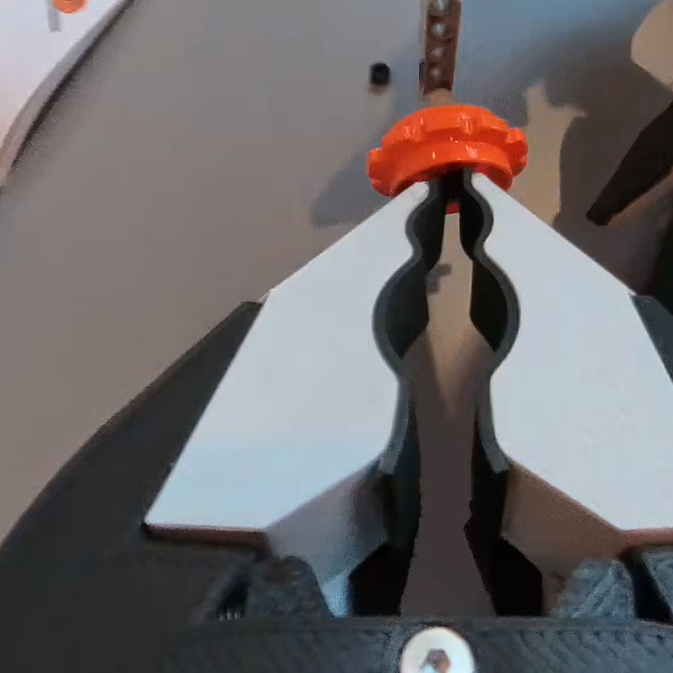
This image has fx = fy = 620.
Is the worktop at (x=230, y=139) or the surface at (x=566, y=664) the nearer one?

I'd say the surface at (x=566, y=664).

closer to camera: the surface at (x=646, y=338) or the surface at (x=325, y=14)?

The surface at (x=646, y=338), it seems.

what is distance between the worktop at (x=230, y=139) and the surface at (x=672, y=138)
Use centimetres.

16.2 cm or so.

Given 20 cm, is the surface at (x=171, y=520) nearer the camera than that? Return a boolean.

True

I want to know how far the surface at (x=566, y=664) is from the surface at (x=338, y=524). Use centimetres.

Roughly 2.9 cm.

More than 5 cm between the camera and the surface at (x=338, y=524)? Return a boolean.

True

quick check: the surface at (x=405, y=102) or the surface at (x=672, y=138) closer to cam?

Should be the surface at (x=672, y=138).

